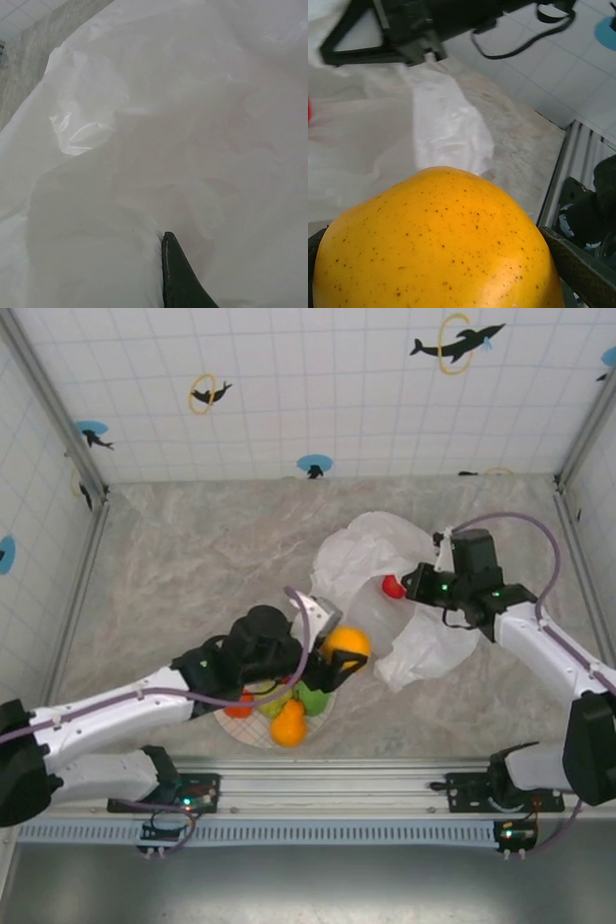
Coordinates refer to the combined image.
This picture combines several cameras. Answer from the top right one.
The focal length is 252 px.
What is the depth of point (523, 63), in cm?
59.5
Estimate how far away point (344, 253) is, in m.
0.068
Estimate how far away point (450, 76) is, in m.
0.547
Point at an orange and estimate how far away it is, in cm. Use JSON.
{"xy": [438, 246], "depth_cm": 6.5}
